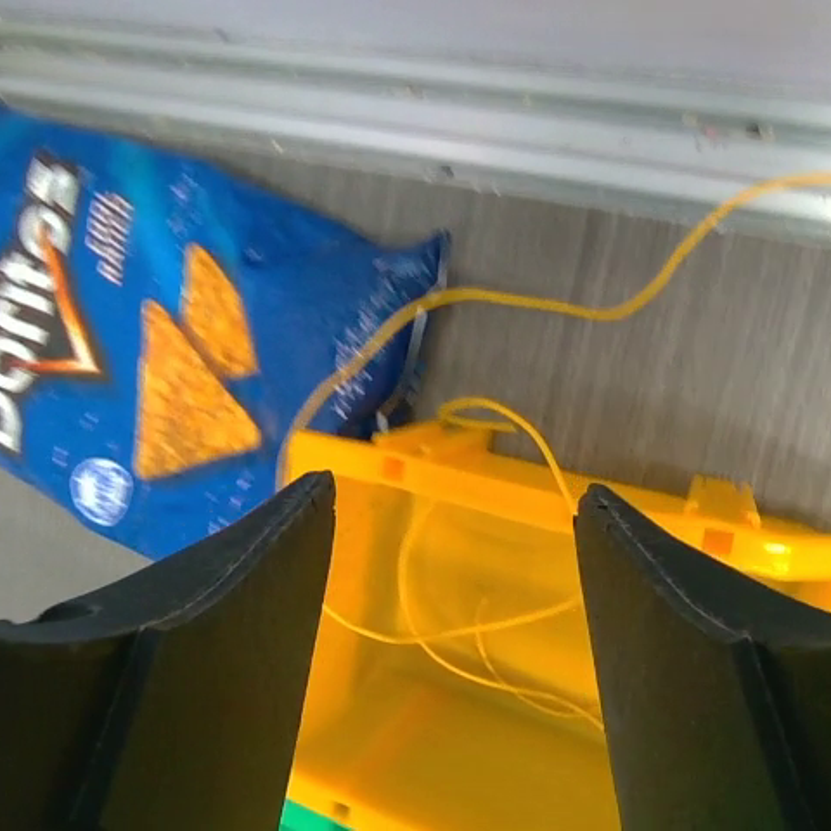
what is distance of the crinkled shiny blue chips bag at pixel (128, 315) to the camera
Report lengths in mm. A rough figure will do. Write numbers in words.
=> Two hundred ninety-three millimetres.
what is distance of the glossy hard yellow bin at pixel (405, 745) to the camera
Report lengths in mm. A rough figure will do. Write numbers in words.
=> Two hundred thirty-five millimetres.
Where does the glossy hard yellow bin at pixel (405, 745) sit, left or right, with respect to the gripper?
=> Left.
